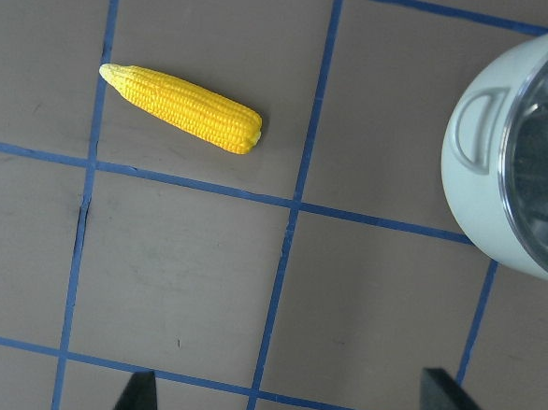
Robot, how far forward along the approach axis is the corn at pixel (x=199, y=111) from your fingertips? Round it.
30 cm
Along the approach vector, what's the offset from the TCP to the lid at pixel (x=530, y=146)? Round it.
30 cm
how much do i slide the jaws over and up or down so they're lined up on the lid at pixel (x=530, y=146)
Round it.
right by 28 cm, up by 11 cm
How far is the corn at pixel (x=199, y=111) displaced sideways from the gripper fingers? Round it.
left by 7 cm
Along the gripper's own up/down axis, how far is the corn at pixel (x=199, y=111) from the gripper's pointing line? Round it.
up by 14 cm
